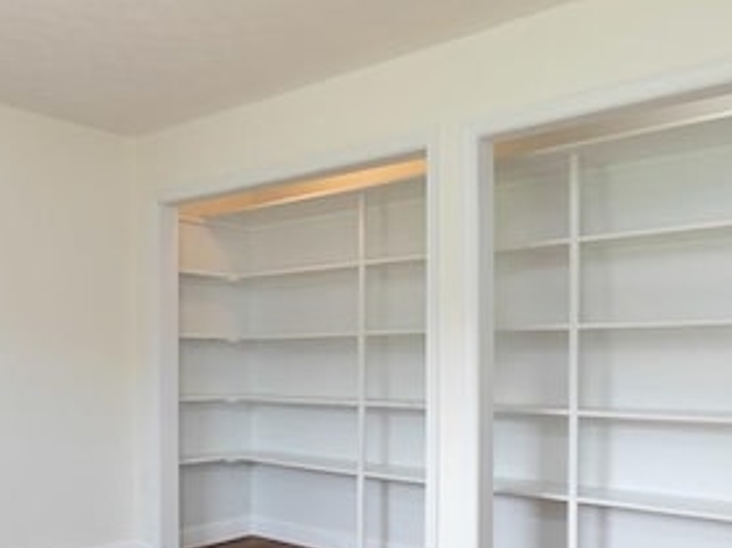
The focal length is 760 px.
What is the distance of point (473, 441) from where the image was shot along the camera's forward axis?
2963 mm

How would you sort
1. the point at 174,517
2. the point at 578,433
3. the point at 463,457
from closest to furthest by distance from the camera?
the point at 463,457, the point at 578,433, the point at 174,517

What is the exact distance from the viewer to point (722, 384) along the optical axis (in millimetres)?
3272

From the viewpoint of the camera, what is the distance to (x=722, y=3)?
250 centimetres

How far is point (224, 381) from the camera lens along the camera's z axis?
206 inches

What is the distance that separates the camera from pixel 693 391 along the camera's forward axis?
3352 millimetres

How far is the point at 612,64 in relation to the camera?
2.74 metres

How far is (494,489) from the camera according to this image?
130 inches

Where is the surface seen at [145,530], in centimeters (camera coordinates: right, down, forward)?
(-131, 155, 447)

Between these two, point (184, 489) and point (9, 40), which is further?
point (184, 489)

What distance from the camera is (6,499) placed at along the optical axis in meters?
4.02

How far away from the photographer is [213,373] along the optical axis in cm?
519

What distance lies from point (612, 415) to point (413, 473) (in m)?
1.37

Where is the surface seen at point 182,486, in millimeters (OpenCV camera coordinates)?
(-1185, 1394, 4884)

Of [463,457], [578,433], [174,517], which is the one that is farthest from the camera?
[174,517]

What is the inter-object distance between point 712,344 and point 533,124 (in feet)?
4.38

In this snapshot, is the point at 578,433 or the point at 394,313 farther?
the point at 394,313

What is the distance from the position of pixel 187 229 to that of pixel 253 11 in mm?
2299

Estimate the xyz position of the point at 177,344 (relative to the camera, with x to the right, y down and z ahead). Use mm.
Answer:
(-1096, 433, 4511)

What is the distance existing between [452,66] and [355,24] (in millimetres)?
427

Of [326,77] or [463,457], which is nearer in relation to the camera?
[463,457]

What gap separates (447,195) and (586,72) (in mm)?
709

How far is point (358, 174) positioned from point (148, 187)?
1.39 metres
